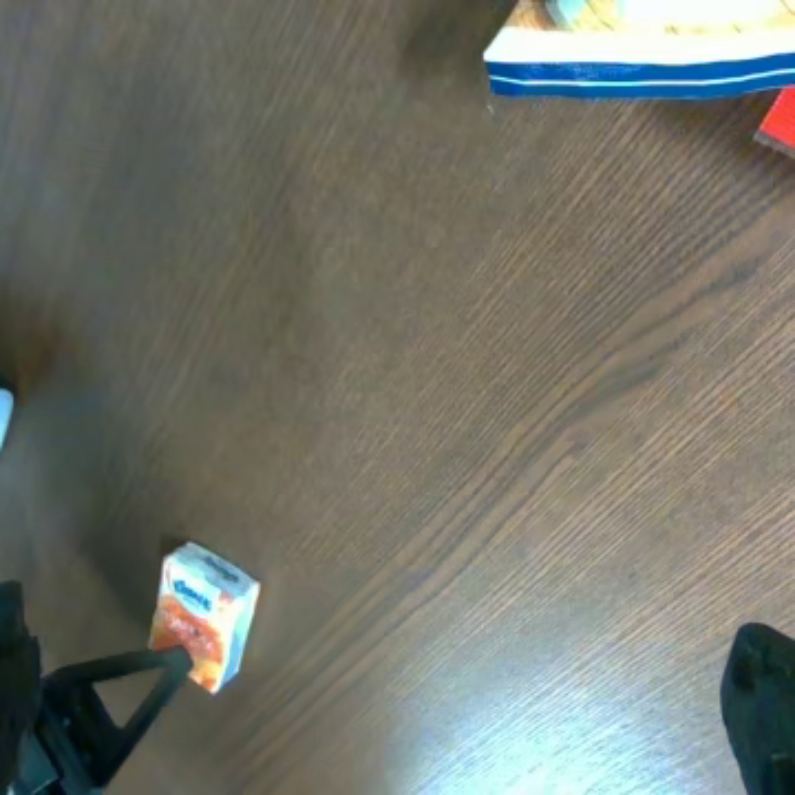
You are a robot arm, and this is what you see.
> Camera-to-orange packet range, in cm? A rough figure will do.
~41 centimetres.
> What's the lateral misalignment of the orange packet relative to the jaws, in cm? A rough figure will do.
Left by 10 centimetres.
